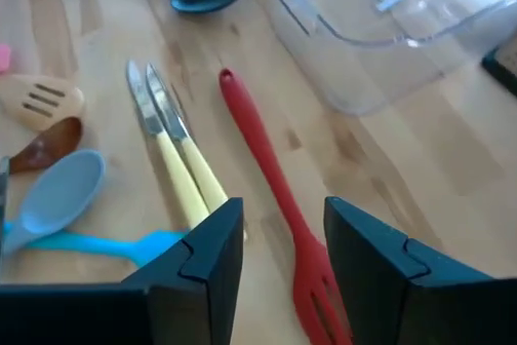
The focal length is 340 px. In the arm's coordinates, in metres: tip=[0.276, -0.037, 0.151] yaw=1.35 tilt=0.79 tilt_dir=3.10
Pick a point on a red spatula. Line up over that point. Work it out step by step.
Red spatula: at (316, 295)
Going straight down, the gripper lands at: (311, 265)
Error right in the image: about 0.003 m
Error up in the image: about -0.021 m
Image right, in the arm's axes = (cos(yaw), sin(yaw)) = (cos(1.35), sin(1.35)) = (0.219, 0.976)
Image up, in the arm's axes = (-sin(yaw), cos(yaw)) = (-0.976, 0.219)
Move = error right * image right + error up * image up = 0.003 * (0.219, 0.976) + (-0.021) * (-0.976, 0.219) = (0.021, -0.002) m
Target = tip + move = (0.276, -0.037) + (0.021, -0.002) = (0.297, -0.039) m
Length of the move = sqrt(0.021^2 + (-0.002)^2) = 0.021 m
Lined up to begin with (within 0.02 m)? 0.021 >= 0.02, so no
